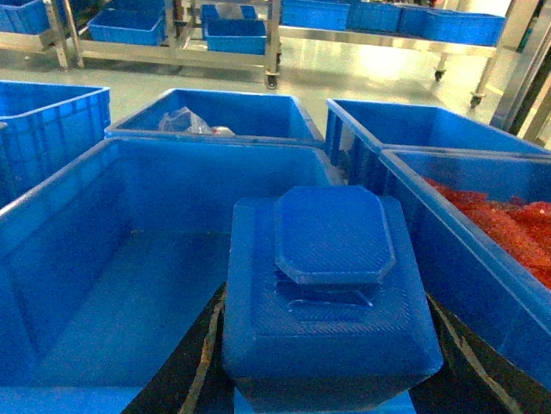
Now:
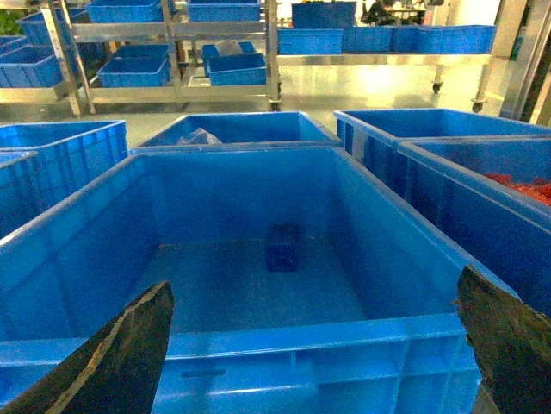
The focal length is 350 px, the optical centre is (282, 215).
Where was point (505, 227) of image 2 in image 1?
[466, 262]
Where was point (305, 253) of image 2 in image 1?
hidden
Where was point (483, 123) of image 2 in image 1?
[473, 131]
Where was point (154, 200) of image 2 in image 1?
[128, 186]
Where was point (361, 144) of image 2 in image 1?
[348, 140]
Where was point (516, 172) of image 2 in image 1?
[494, 189]
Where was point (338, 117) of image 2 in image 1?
[330, 107]
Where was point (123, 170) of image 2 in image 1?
[94, 157]
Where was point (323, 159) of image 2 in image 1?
[304, 159]
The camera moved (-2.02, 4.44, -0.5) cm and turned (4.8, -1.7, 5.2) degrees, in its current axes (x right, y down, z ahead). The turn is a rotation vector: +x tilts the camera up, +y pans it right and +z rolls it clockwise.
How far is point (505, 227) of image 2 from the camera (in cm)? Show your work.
In image 1: (466, 262)
Lens distortion: small
With the camera's turn undone = (466, 262) rotated by (-4.8, 1.7, -5.2) degrees = (487, 275)
Shift in y = 275 - 227 = 48 px
Pixels from centre = 275 - 215 = 60 px
Depth = (focal length * move down - pixels from centre * move ahead) / shift = (350 * 4.44 - 60 * (-0.5)) / 48 = (1554 - (-30)) / 48 = 1584 / 48 = 33.0 cm
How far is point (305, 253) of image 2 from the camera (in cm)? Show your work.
In image 1: hidden, so can't triangulate
Depth by eye: about 53.8 cm
